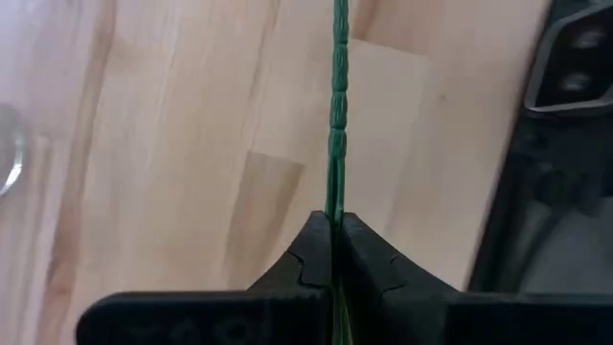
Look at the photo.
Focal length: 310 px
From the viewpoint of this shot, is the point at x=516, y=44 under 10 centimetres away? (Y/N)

N

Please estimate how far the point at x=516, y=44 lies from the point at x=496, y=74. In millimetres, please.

18 millimetres

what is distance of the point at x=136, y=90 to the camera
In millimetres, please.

162 millimetres

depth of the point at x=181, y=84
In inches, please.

6.4 inches

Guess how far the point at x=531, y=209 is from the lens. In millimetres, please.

158 millimetres

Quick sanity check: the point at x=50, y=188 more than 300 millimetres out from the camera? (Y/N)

N

